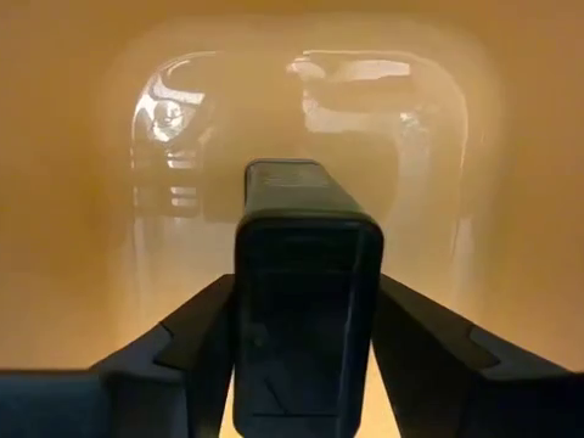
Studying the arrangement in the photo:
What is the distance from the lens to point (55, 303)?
0.534 feet

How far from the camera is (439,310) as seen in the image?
3.20 inches

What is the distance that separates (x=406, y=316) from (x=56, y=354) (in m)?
0.163

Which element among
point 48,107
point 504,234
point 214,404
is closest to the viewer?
point 214,404

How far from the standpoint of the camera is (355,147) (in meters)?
0.151

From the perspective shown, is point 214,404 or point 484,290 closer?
point 214,404

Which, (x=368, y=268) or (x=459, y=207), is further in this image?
(x=459, y=207)

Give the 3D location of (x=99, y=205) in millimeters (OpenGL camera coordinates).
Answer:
(-76, 6, -150)

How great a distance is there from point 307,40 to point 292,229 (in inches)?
3.42

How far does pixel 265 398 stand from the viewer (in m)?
0.090

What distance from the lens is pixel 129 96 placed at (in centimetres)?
13.8

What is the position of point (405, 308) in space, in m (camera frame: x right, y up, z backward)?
(0.023, -0.018, -0.083)

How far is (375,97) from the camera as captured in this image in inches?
5.74

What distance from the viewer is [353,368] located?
9.0 cm

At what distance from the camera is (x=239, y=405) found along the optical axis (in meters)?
0.091

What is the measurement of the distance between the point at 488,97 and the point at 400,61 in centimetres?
3.4

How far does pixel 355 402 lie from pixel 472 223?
0.100m

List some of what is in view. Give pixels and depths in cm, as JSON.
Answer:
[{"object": "dark grey box", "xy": [303, 292], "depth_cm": 8.4}]
